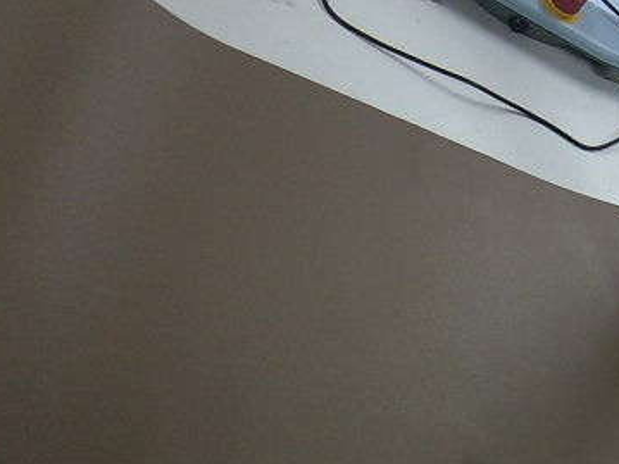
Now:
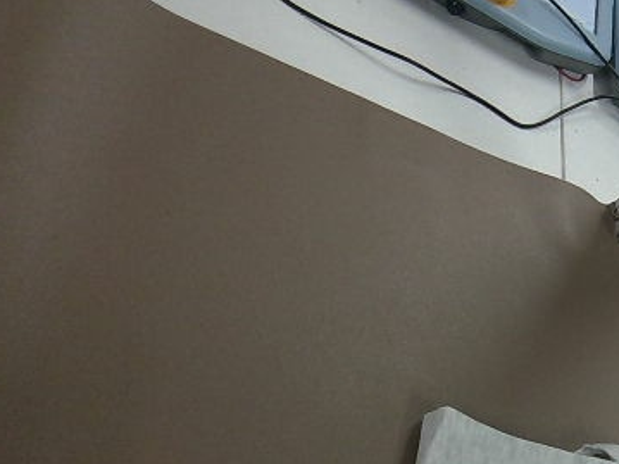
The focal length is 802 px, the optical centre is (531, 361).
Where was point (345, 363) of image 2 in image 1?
[391, 422]
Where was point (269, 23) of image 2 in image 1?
[323, 46]
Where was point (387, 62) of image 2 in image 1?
[444, 84]
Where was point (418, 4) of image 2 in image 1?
[478, 22]
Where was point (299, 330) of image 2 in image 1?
[340, 386]
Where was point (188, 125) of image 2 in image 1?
[226, 159]
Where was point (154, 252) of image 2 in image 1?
[183, 302]
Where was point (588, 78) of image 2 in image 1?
out of view
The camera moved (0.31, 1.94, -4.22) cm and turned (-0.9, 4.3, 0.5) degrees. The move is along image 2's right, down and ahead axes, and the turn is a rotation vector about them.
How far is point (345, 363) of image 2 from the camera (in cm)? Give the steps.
Same point in image 1: (391, 422)
Lens distortion: small
With the camera's turn undone = (391, 422) rotated by (0.9, -4.3, -0.5) degrees = (329, 412)
Shift in y = 412 - 363 = 49 px
Pixels from centre = 412 - 361 = 51 px
Depth = (focal length × move down - pixels from centre × move ahead) / shift = (802 × 1.94 - 51 × (-4.22)) / 49 = (1555.88 - (-215.22)) / 49 = 1771.1 / 49 = 36.1 cm
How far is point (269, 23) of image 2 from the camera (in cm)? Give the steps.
Same point in image 1: (323, 46)
Lens distortion: small
With the camera's turn undone = (323, 46) rotated by (0.9, -4.3, -0.5) degrees = (253, 26)
Shift in x = 253 - 269 = -16 px
Pixels from centre = 253 - 531 = -278 px
Depth = (focal length × move right - pixels from centre × move ahead) / shift = (802 × 0.31 - (-278) × (-4.22)) / (-16) = (248.62 - 1173.16) / (-16) = -924.54 / (-16) = 57.8 cm
